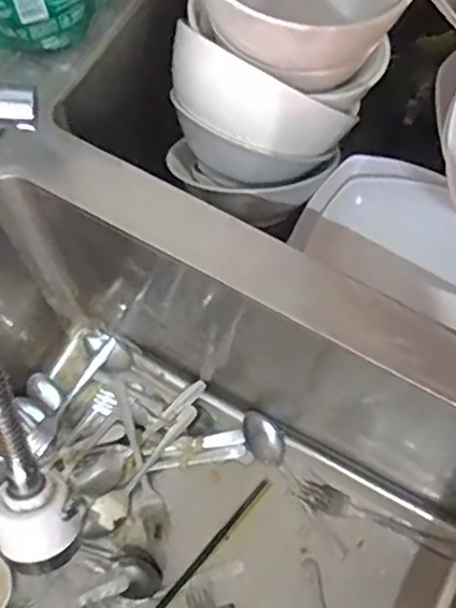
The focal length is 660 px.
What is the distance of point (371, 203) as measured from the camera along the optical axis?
1.934 feet

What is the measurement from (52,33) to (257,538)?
1.659 feet

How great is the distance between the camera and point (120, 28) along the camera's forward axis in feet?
1.89

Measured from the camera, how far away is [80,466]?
70.6 centimetres

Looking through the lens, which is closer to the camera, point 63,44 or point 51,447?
point 63,44

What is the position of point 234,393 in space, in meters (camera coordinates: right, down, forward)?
(0.008, 0.098, 0.708)

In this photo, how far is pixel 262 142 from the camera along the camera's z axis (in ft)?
1.81

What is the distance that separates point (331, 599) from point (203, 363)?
27.6 cm

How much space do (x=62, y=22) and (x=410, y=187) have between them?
31.2 centimetres

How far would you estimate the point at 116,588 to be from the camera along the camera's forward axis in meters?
0.66

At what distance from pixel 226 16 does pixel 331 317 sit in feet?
0.76

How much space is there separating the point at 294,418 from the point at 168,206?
1.074ft

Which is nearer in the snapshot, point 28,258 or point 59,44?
point 59,44

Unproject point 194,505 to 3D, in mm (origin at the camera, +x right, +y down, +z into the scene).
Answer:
(-36, 215, 692)

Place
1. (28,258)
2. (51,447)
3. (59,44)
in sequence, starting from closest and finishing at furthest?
1. (59,44)
2. (28,258)
3. (51,447)

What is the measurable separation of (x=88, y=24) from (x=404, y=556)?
1.895 feet

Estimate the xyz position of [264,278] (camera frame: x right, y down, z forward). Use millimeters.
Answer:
(25, -17, 462)

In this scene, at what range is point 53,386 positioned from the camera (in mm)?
724

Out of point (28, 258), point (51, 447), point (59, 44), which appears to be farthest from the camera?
point (51, 447)

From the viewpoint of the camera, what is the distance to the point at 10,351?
0.72 m

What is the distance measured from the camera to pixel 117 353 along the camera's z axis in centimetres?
74.4

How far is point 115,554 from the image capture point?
666mm
